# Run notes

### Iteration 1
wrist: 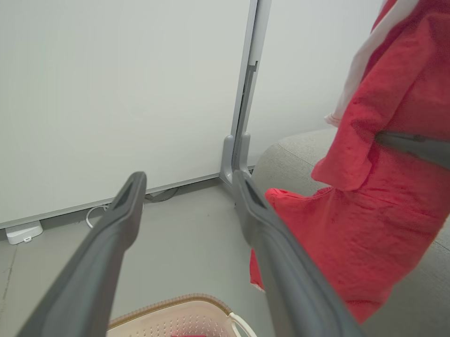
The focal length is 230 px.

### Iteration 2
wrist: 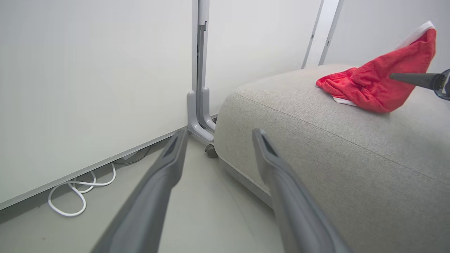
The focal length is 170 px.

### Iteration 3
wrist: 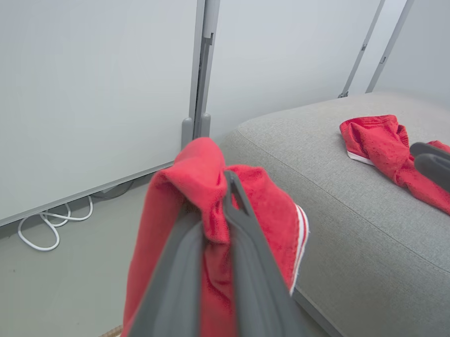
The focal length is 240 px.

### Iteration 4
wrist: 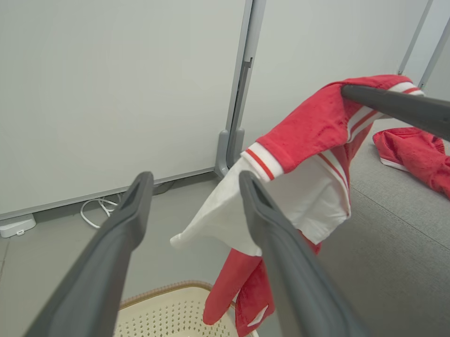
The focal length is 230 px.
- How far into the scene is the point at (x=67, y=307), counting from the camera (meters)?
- 0.049 m from the camera.
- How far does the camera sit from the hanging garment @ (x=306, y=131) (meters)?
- I'd estimate 0.178 m.
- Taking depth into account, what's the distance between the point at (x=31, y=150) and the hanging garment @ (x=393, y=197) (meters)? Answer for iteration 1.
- Just about 0.713 m.
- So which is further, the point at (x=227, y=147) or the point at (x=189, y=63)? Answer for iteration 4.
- I'd go with the point at (x=227, y=147).
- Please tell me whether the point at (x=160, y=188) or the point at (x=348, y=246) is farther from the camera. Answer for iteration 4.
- Looks like the point at (x=160, y=188).
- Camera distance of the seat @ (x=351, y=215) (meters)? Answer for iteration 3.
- 0.400 m or so.
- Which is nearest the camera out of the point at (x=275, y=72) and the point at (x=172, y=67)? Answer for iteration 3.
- The point at (x=172, y=67) is closest.
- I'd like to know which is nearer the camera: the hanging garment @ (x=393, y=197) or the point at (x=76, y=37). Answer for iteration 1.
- The hanging garment @ (x=393, y=197), I think.
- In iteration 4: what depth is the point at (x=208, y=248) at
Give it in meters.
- 0.702 m, roughly.
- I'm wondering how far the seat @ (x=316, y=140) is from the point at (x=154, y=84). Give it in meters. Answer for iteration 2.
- They're about 0.520 m apart.
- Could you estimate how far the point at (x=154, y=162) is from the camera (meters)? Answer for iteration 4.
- The camera is 0.778 m from the point at (x=154, y=162).
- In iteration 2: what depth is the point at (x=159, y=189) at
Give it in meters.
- About 0.068 m.
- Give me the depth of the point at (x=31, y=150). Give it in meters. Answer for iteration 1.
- Approximately 0.523 m.
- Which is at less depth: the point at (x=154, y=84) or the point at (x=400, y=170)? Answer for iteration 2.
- The point at (x=400, y=170), it seems.
